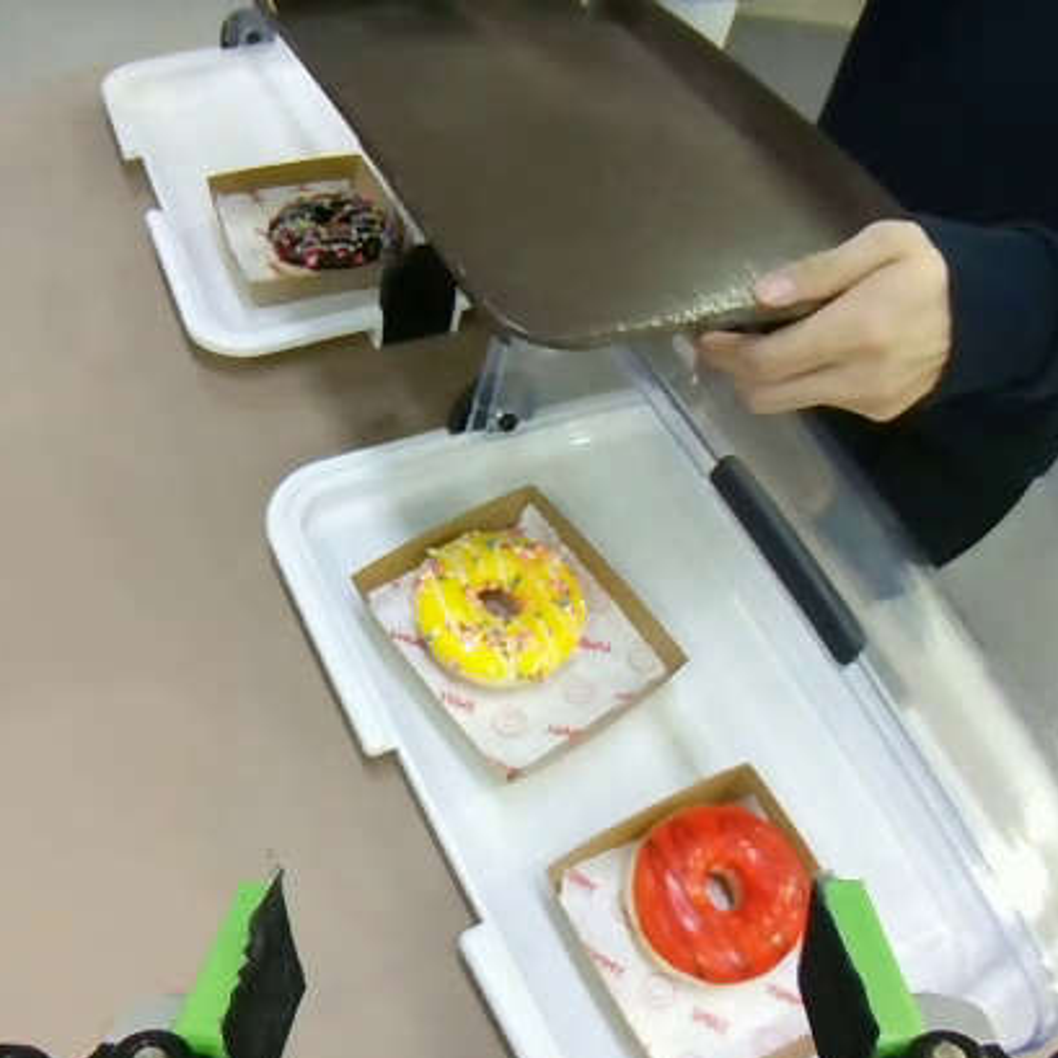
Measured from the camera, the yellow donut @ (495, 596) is 20.0in away.
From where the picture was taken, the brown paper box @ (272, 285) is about 23.5in away.
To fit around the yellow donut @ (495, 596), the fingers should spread 3.8in.
